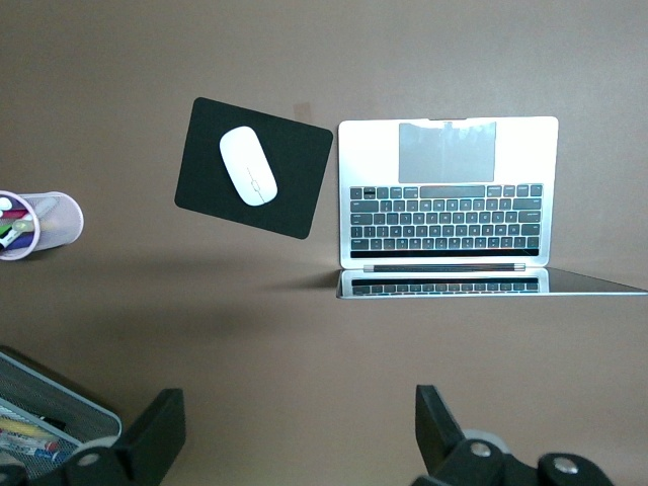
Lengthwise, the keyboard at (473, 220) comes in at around 27.5 cm.
